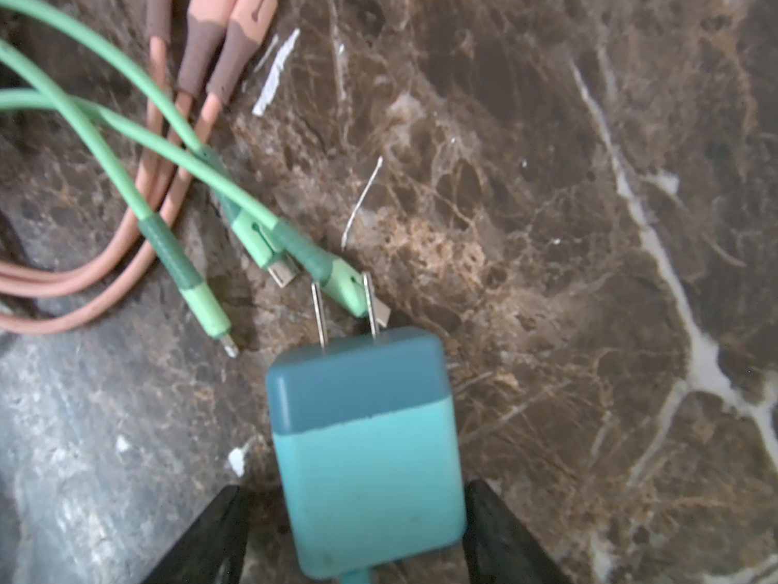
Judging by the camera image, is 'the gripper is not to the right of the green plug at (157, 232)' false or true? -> false
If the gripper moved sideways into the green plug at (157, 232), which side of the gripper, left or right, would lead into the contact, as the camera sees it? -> left
